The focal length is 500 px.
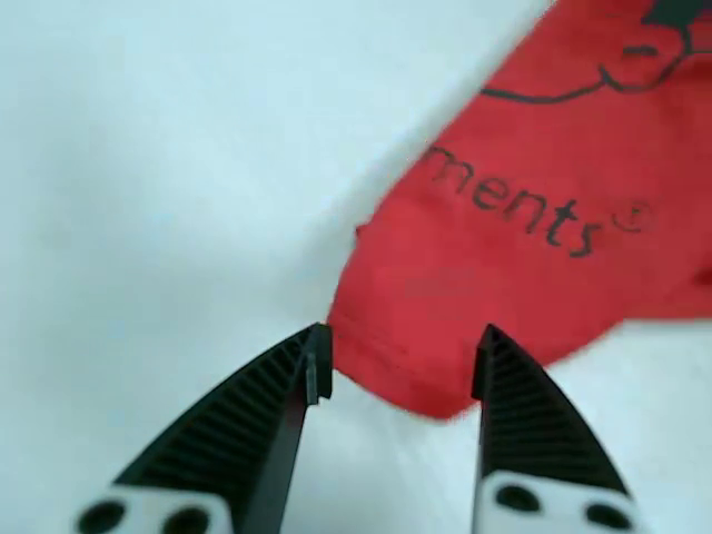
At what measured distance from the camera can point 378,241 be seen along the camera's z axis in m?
0.20

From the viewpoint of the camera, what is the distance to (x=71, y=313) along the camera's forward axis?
0.854ft

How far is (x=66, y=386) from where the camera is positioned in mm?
269

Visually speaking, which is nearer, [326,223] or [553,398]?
[553,398]

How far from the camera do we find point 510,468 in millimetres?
82

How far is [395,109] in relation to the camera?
0.683 feet

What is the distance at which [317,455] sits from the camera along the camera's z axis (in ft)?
0.80

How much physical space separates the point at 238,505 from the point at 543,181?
161mm

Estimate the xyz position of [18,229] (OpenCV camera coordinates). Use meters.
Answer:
(-0.173, -0.020, 0.259)

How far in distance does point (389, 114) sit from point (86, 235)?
0.16 metres

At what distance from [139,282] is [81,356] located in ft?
0.18

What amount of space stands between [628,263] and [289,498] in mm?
190

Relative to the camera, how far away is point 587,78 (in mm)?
186

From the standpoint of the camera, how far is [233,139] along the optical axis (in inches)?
8.89

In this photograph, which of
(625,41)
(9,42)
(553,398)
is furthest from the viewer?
(9,42)

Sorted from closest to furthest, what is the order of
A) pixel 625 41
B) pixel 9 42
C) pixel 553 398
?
pixel 553 398, pixel 625 41, pixel 9 42

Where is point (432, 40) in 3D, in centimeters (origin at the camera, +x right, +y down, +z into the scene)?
(3.1, -9.0, 20.1)

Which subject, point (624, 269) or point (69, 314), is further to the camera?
point (69, 314)

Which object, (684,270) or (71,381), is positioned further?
(71,381)

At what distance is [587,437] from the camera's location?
0.09 metres

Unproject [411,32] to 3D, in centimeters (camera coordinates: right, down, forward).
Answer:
(2.2, -9.4, 20.2)

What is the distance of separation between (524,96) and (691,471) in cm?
16.9

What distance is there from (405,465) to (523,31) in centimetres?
19.2
